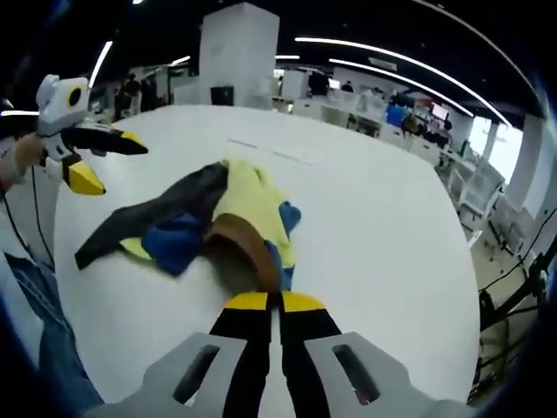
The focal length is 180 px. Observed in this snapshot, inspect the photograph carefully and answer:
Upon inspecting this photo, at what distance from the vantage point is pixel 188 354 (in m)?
0.04

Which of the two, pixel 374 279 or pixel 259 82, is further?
pixel 259 82

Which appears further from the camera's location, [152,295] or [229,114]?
[229,114]

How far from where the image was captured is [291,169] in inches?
16.05

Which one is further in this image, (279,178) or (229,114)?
(229,114)

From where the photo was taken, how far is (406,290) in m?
0.18

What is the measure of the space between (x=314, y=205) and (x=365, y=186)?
0.524 feet

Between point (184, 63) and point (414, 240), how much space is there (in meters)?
6.29

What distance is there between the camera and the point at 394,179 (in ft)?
1.43

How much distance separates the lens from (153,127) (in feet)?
2.42

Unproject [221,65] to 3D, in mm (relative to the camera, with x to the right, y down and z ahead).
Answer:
(-906, -2429, 2321)

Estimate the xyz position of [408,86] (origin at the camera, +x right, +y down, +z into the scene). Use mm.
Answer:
(4311, -3973, 3759)

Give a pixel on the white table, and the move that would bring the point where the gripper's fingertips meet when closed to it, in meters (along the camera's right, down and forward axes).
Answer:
(374, 218), offset (0.164, -0.040, 0.164)

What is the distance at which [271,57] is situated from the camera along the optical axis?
8.355 ft

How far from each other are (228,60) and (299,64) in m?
3.95

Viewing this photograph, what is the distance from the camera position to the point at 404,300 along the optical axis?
168 mm

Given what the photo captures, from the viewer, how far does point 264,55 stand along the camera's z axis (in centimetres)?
242.0

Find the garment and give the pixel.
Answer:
(239,219)

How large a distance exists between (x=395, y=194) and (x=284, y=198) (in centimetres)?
27.9
